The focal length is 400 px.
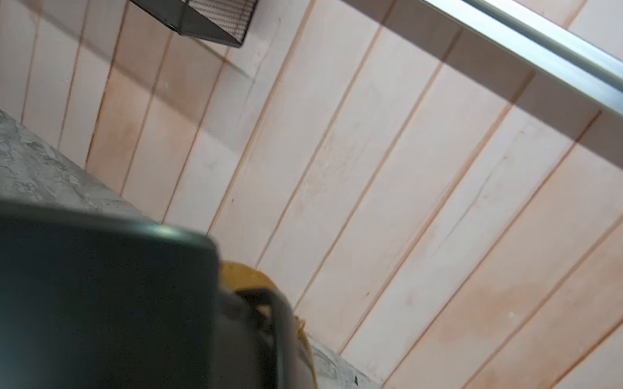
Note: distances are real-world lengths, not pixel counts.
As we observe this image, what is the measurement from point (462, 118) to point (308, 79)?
0.166 m

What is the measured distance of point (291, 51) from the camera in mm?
446

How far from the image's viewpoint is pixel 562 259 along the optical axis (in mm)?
403

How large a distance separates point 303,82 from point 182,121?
16.5 cm

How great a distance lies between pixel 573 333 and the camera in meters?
0.408

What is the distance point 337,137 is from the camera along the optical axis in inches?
17.75

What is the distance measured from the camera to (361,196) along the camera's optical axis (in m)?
0.456

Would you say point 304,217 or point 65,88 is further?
point 65,88

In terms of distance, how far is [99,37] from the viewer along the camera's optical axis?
51.2 cm

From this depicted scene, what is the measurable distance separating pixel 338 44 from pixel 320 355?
1.089 ft

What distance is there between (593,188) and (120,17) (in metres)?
0.548

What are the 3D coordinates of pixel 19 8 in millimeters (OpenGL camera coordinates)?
(-393, 231, -538)

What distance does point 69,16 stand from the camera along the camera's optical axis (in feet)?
1.701

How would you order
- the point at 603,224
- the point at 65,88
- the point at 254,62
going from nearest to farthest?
the point at 603,224
the point at 254,62
the point at 65,88

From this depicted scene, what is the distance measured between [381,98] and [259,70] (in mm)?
141

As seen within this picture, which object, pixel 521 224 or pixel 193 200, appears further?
pixel 193 200

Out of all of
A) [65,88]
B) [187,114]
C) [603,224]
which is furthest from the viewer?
[65,88]

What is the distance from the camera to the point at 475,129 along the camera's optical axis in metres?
0.411

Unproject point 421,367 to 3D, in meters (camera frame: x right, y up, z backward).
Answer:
(0.131, -0.195, -0.464)

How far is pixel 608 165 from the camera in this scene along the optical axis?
381 mm

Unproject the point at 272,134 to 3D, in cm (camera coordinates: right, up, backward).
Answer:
(-4.8, 6.3, -47.2)

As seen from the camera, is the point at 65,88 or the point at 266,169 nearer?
the point at 266,169

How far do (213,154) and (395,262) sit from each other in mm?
253
